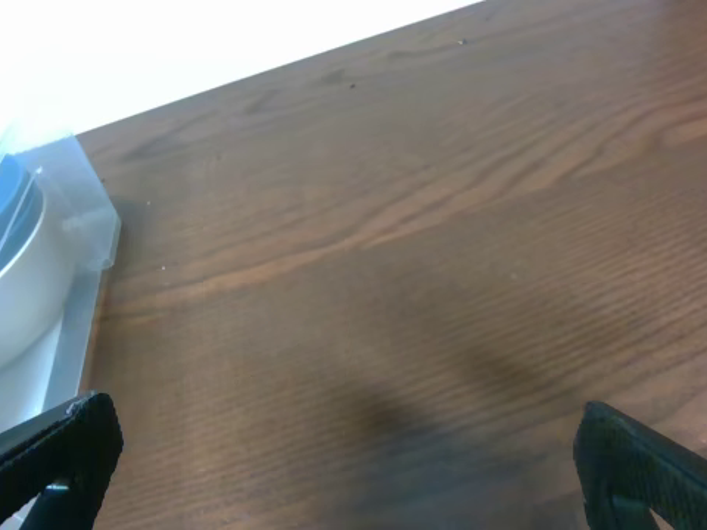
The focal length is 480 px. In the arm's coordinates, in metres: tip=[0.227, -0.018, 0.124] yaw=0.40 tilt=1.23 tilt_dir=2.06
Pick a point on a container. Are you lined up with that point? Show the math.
Container: at (81, 237)
Going straight down, the gripper lands: below the image
Gap right in the image ~ -0.230 m
Gap up in the image ~ 0.229 m
Image right, in the arm's axes = (cos(yaw), sin(yaw)) = (cos(0.40), sin(0.40)) = (0.921, 0.389)
Image up, in the arm's axes = (-sin(yaw), cos(yaw)) = (-0.389, 0.921)
Move = gap right * image right + gap up * image up = -0.230 * (0.921, 0.389) + 0.229 * (-0.389, 0.921) = (-0.301, 0.121) m
Target = tip + move = (0.227, -0.018) + (-0.301, 0.121) = (-0.074, 0.103) m
Distance to move = sqrt((-0.301)**2 + 0.121**2) = 0.324 m
Lined up (within 0.02 m)? 0.324 >= 0.02, so no
